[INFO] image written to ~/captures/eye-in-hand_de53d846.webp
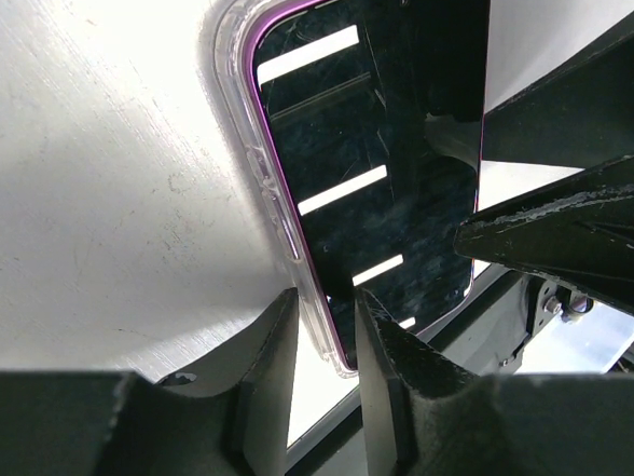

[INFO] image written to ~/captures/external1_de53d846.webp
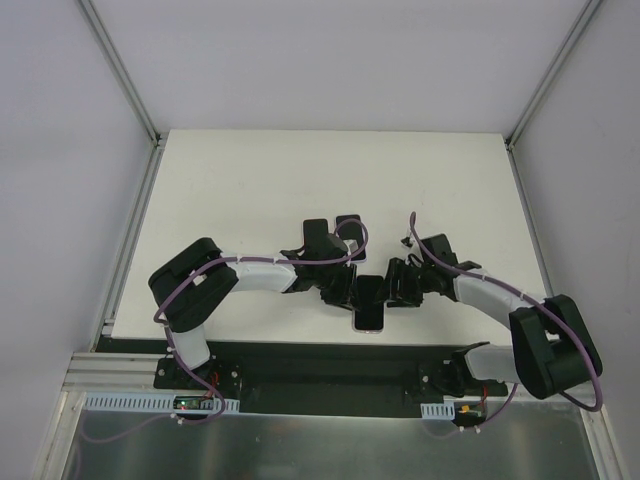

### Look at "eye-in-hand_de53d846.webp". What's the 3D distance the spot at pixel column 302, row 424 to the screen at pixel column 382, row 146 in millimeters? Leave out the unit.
136

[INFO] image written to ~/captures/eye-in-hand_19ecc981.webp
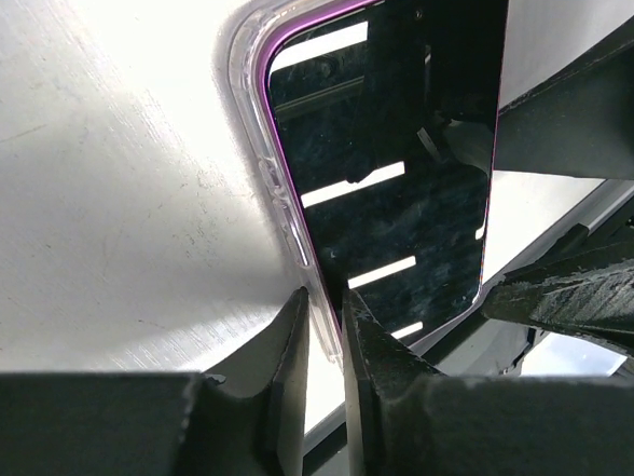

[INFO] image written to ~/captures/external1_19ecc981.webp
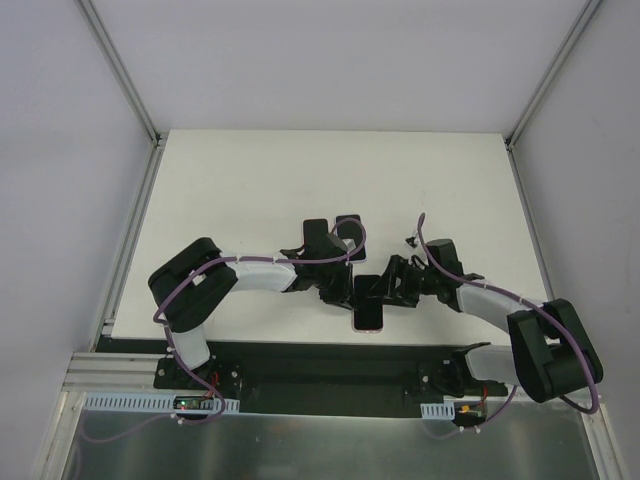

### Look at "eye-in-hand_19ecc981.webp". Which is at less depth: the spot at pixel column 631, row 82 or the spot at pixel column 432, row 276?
spot at pixel column 631, row 82

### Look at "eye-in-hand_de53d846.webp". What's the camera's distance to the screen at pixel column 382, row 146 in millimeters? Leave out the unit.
126

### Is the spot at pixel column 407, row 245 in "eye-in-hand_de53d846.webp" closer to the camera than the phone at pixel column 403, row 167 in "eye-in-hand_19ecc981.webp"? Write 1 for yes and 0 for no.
0

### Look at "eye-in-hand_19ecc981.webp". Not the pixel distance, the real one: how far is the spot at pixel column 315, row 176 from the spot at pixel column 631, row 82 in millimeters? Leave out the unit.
109

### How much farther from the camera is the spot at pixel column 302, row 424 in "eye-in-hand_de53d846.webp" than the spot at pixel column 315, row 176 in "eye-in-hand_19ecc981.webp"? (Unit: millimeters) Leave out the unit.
76

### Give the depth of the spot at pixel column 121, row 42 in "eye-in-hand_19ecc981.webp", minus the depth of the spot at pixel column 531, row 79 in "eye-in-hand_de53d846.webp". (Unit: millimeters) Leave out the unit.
-91

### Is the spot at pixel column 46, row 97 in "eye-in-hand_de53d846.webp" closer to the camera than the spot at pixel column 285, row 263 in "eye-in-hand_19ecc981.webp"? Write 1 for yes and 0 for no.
1

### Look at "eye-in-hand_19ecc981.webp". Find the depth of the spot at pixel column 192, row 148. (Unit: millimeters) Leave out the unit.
102

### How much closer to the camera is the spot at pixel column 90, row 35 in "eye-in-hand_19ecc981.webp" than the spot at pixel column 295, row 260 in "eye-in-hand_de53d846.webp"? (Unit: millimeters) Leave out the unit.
59

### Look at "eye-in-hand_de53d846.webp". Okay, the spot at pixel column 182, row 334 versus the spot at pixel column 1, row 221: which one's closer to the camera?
spot at pixel column 1, row 221

